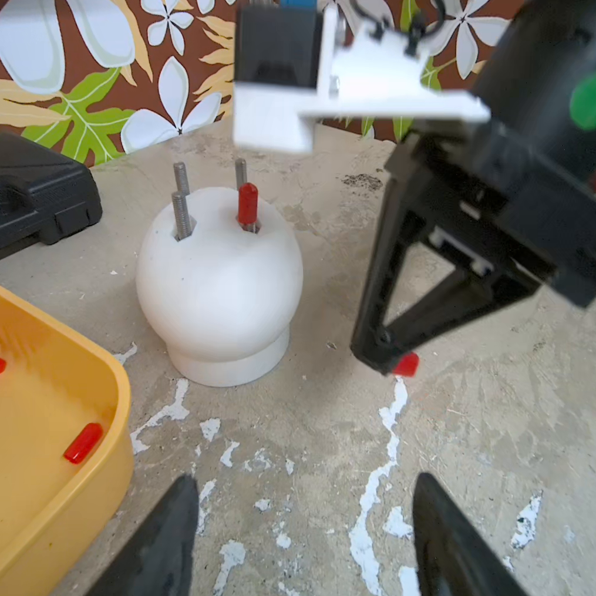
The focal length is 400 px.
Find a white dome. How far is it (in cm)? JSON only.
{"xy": [218, 288], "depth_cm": 24.1}
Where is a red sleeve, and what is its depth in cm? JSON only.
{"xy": [248, 204], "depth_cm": 23.9}
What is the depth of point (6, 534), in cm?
21.0
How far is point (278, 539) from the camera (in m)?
0.217
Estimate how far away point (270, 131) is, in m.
0.141
